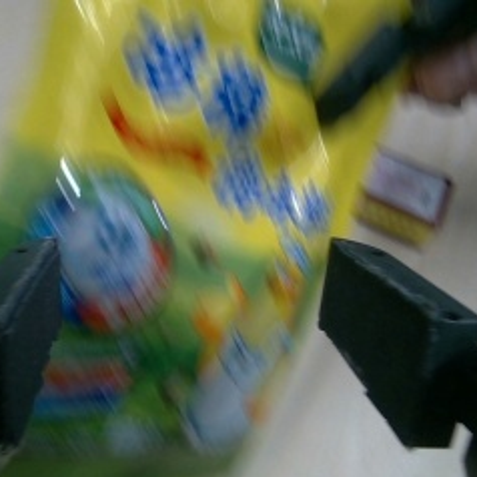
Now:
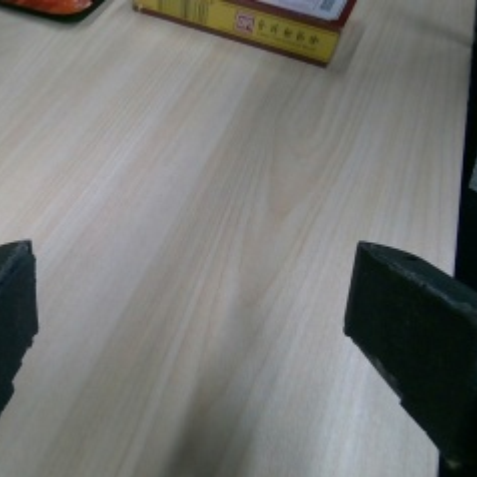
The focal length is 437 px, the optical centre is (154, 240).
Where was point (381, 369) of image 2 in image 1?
on the gripper
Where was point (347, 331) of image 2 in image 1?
on the gripper
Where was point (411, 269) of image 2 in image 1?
on the gripper
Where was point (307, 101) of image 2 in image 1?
hidden
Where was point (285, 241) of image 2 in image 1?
hidden
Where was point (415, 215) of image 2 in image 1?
out of view
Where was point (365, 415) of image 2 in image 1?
out of view
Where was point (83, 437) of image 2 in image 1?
out of view
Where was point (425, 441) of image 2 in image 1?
out of view
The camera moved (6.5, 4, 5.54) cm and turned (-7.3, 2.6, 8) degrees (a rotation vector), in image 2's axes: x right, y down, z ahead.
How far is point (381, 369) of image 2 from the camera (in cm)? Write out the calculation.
In image 1: it moves with the camera, so can't triangulate
Depth by eye ≈ 8.7 cm
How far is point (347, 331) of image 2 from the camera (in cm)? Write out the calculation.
In image 1: it moves with the camera, so can't triangulate
Depth by eye ≈ 9.8 cm
